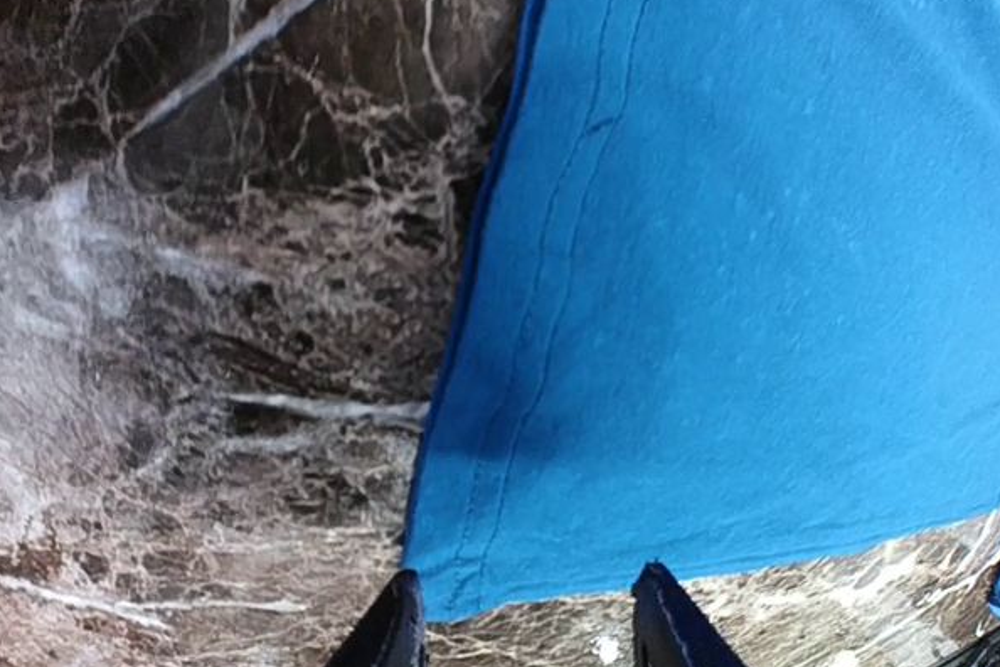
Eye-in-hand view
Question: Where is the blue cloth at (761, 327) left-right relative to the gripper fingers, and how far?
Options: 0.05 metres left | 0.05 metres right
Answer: 0.05 metres right

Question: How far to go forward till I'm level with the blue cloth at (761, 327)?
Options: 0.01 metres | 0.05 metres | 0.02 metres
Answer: 0.05 metres

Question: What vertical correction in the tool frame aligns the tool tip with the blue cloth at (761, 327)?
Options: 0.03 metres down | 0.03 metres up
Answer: 0.03 metres up

